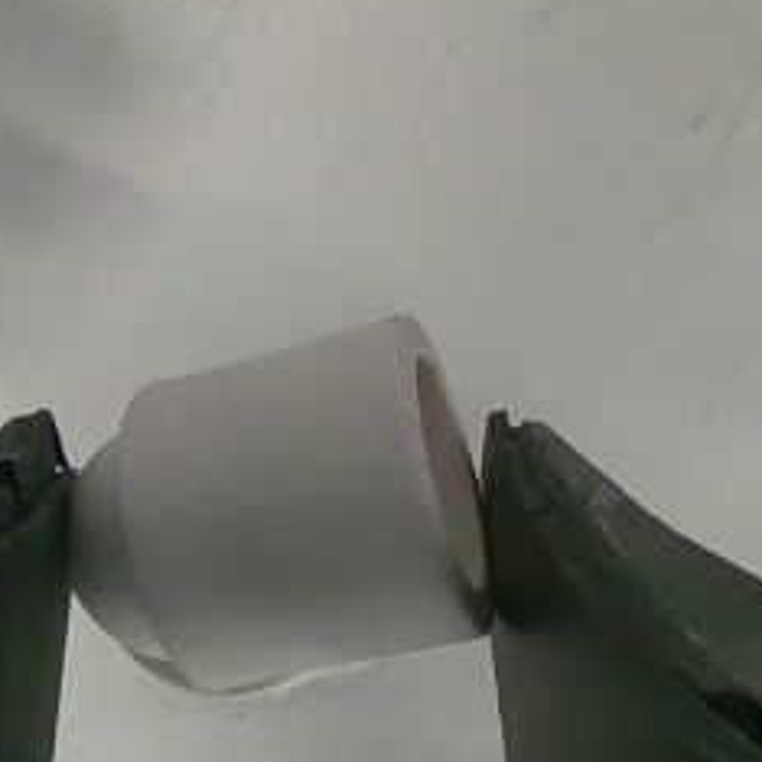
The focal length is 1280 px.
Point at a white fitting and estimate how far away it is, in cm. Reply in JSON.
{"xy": [278, 522], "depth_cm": 12.5}
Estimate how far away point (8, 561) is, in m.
0.102
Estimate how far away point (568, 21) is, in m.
0.248
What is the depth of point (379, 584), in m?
0.126
